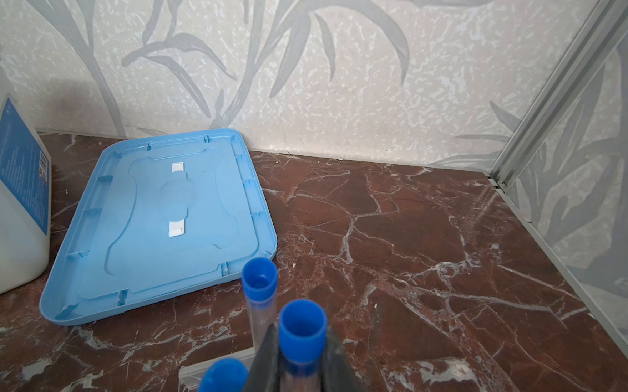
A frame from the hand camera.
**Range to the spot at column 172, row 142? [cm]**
45.6

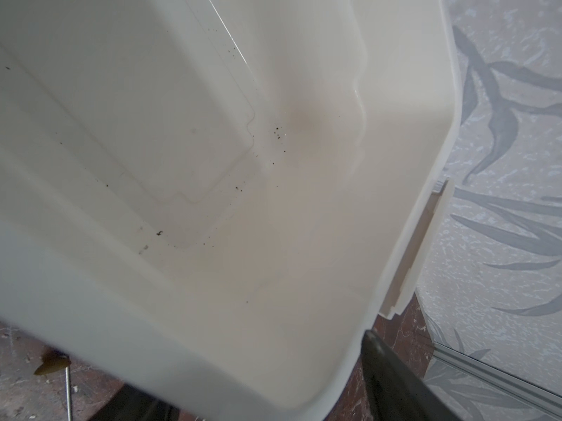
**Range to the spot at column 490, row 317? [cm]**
53.0

